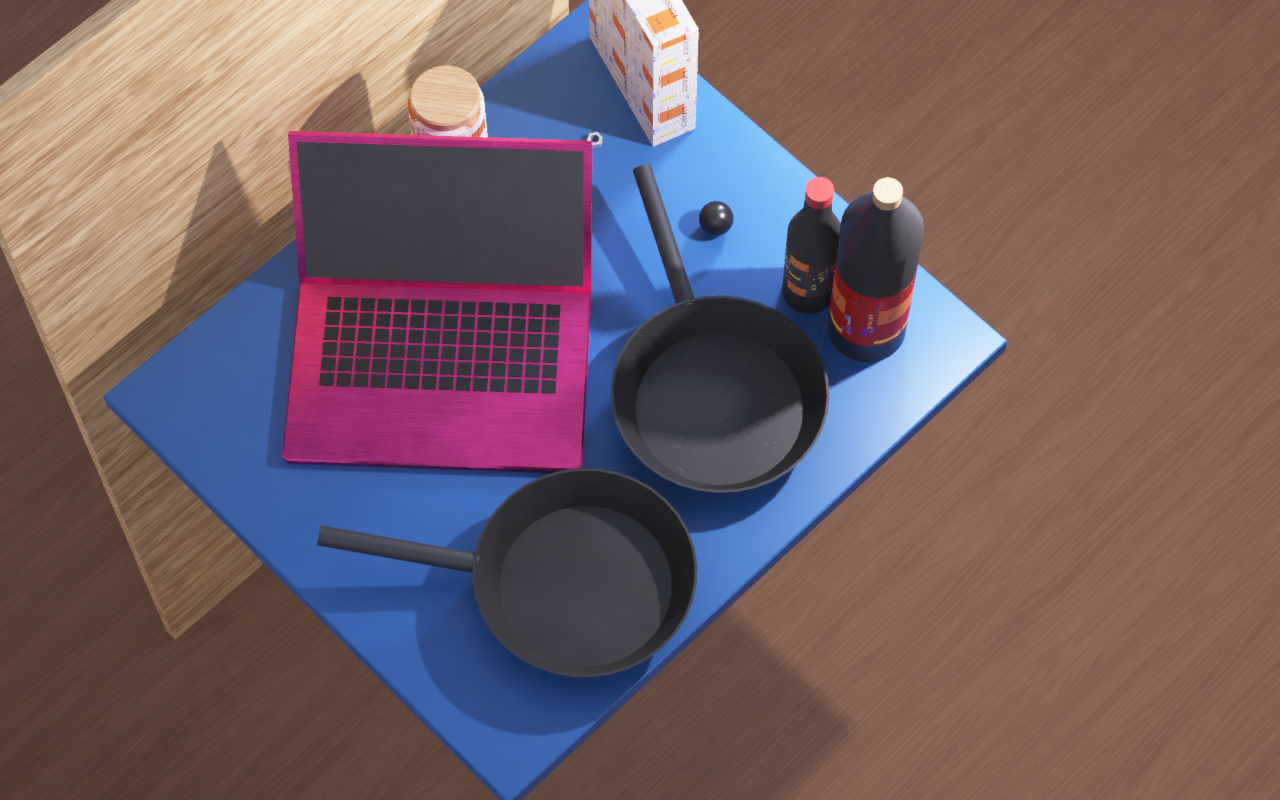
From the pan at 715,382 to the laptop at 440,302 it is 0.32 m.
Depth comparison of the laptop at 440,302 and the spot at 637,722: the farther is the spot at 637,722.
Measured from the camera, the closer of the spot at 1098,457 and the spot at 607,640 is the spot at 607,640.
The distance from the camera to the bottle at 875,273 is 2.98 m.
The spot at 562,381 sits 3.15 m from the camera.
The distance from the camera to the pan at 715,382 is 3.16 m.
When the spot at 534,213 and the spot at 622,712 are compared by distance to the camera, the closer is the spot at 534,213.
